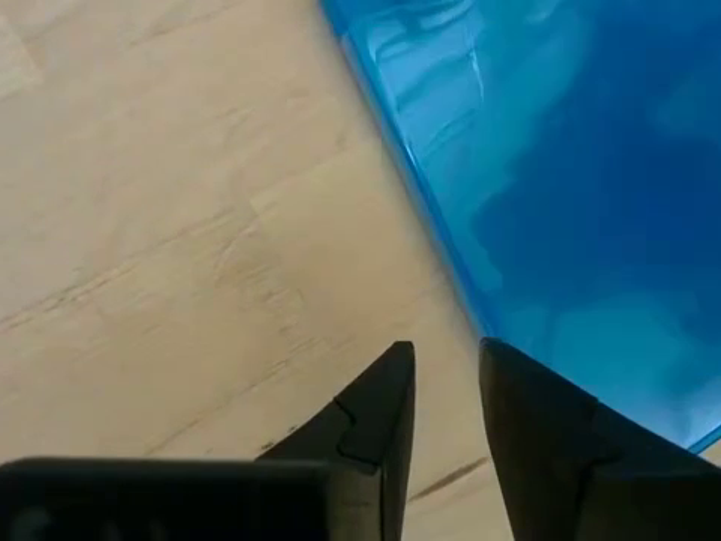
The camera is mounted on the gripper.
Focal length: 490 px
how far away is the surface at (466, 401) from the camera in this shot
0.150m
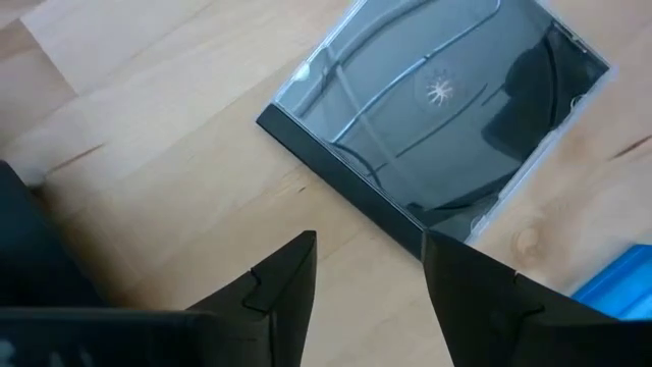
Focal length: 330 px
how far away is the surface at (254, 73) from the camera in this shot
0.180m
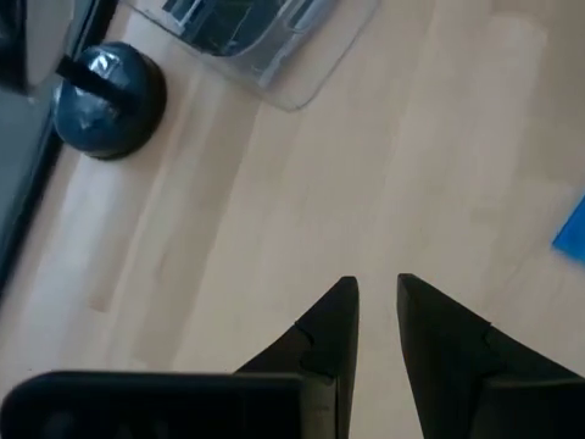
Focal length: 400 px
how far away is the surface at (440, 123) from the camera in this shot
0.321m
